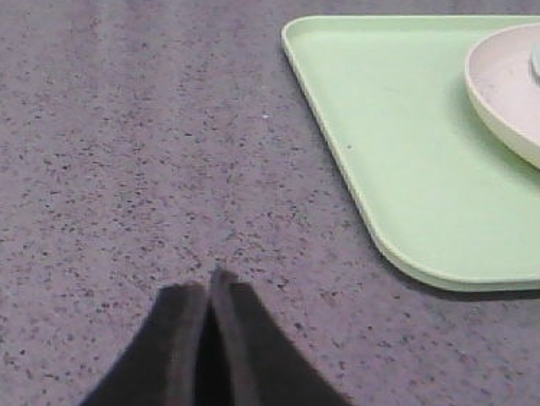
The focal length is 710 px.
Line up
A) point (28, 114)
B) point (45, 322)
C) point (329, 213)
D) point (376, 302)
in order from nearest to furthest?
point (45, 322) < point (376, 302) < point (329, 213) < point (28, 114)

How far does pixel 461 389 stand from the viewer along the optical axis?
0.277m

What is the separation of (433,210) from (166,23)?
25.3 centimetres

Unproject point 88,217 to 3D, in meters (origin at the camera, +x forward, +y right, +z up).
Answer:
(0.328, -0.085, -0.007)

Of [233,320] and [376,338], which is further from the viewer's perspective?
[376,338]

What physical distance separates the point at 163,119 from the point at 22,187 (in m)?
0.097

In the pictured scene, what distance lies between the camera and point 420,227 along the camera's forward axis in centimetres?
34.8

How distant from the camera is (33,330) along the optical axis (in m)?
0.271

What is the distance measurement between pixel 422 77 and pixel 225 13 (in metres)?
0.158

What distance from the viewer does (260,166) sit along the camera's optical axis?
1.236 ft

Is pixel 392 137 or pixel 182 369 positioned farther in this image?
pixel 392 137

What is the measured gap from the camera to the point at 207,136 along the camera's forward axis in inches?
15.51

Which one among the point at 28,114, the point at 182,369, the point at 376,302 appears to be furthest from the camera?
the point at 28,114

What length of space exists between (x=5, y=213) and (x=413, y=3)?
39.1 cm

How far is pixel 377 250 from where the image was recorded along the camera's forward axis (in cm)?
33.4

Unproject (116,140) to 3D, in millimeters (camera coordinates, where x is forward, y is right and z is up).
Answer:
(381, -84, 34)

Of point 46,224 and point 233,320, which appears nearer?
point 233,320

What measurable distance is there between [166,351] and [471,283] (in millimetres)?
230

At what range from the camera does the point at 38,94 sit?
0.411 metres

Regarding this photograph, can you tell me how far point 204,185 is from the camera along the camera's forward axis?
0.357 meters

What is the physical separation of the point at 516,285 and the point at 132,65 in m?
0.268

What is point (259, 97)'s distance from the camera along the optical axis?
1.427 ft

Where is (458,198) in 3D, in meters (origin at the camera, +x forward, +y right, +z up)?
(0.369, 0.094, 0.003)
